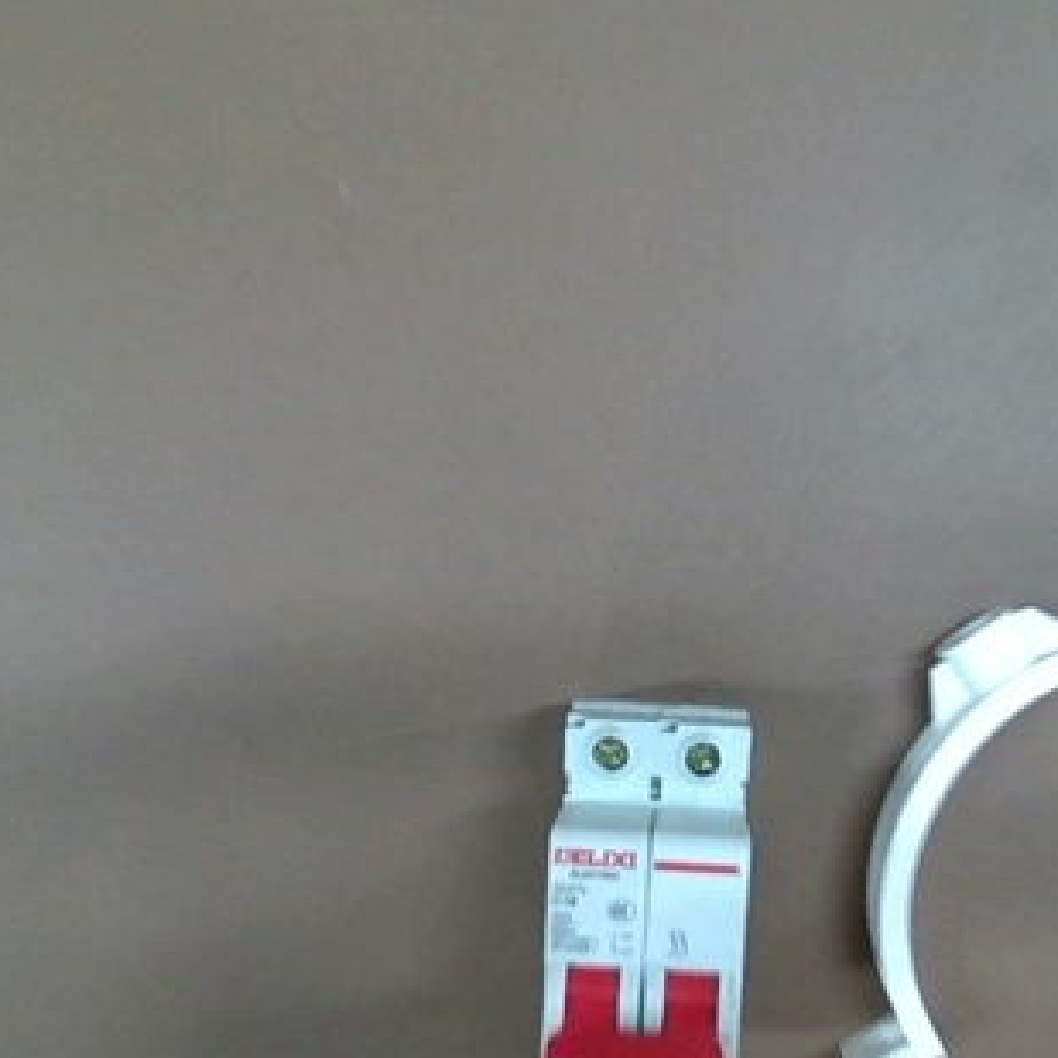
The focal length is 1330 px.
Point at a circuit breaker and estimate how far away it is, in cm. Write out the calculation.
Position in the image: (652, 854)
Opposite edges: (550, 901), (745, 910)
Size in pixels = √((745 - 550)² + (910 - 901)²) = 195 px
Physical size ≈ 3.4 cm
Distance from the camera = focal length × physical size / size in pixels = 1330 × 3.4 / 195 = 23.2 cm
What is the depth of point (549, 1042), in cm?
23.1
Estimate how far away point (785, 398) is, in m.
0.283
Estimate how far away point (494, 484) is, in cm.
28.8
